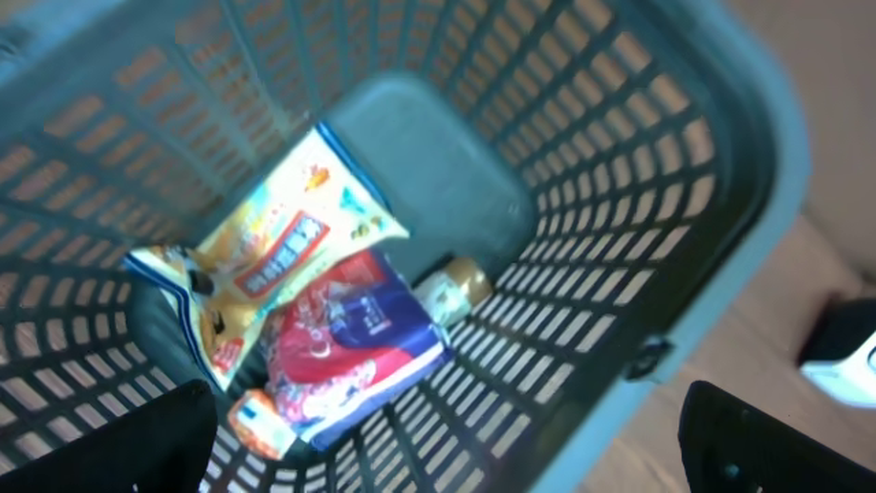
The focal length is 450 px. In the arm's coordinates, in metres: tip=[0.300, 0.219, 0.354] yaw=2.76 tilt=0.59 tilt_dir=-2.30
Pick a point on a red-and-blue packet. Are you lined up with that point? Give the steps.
Red-and-blue packet: pixel (351, 348)
Spot straight below the gripper: (365, 323)
Error right in the image ≈ -0.009 m
Error up in the image ≈ -0.017 m
Image right, in the arm's axes = (cos(yaw), sin(yaw)) = (cos(2.76), sin(2.76)) = (-0.928, 0.372)
Image up, in the arm's axes = (-sin(yaw), cos(yaw)) = (-0.372, -0.928)
Move = error right × image right + error up × image up = -0.009 × (-0.928, 0.372) + (-0.017) × (-0.372, -0.928) = (0.015, 0.012) m
New position = tip + move = (0.300, 0.219) + (0.015, 0.012) = (0.315, 0.231) m
Distance to move = √(0.015² + 0.012²) = 0.019 m
Lined up (within 0.02 m)? 0.019 < 0.02, so yes
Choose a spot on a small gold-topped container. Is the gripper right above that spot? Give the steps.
Small gold-topped container: pixel (453, 286)
Spot straight below the gripper: (365, 323)
Error right in the image ≈ 0.081 m
Error up in the image ≈ 0.027 m
Image right, in the arm's axes = (cos(yaw), sin(yaw)) = (cos(2.76), sin(2.76)) = (-0.928, 0.372)
Image up, in the arm's axes = (-sin(yaw), cos(yaw)) = (-0.372, -0.928)
Move = error right × image right + error up × image up = 0.081 × (-0.928, 0.372) + 0.027 × (-0.372, -0.928) = (-0.085, 0.005) m
New position = tip + move = (0.300, 0.219) + (-0.085, 0.005) = (0.215, 0.224) m
Distance to move = √((-0.085)² + 0.005²) = 0.085 m
Lined up (within 0.02 m)? 0.085 ≥ 0.02, so no
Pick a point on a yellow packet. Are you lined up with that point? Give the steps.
Yellow packet: pixel (273, 240)
Spot straight below the gripper: (365, 323)
Error right in the image ≈ -0.075 m
Error up in the image ≈ 0.065 m
Image right, in the arm's axes = (cos(yaw), sin(yaw)) = (cos(2.76), sin(2.76)) = (-0.928, 0.372)
Image up, in the arm's axes = (-sin(yaw), cos(yaw)) = (-0.372, -0.928)
Move = error right × image right + error up × image up = -0.075 × (-0.928, 0.372) + 0.065 × (-0.372, -0.928) = (0.045, -0.088) m
New position = tip + move = (0.300, 0.219) + (0.045, -0.088) = (0.345, 0.131) m
Distance to move = √(0.045² + (-0.088)²) = 0.099 m
Lined up (within 0.02 m)? 0.099 ≥ 0.02, so no
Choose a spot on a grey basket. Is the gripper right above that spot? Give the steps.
Grey basket: pixel (659, 206)
Spot straight below the gripper: (365, 323)
Error right in the image ≈ 0.184 m
Error up in the image ≈ 0.080 m
Image right, in the arm's axes = (cos(yaw), sin(yaw)) = (cos(2.76), sin(2.76)) = (-0.928, 0.372)
Image up, in the arm's axes = (-sin(yaw), cos(yaw)) = (-0.372, -0.928)
Move = error right × image right + error up × image up = 0.184 × (-0.928, 0.372) + 0.080 × (-0.372, -0.928) = (-0.201, -0.006) m
New position = tip + move = (0.300, 0.219) + (-0.201, -0.006) = (0.099, 0.213) m
Distance to move = √((-0.201)² + (-0.006)²) = 0.201 m
Lined up (within 0.02 m)? 0.201 ≥ 0.02, so no
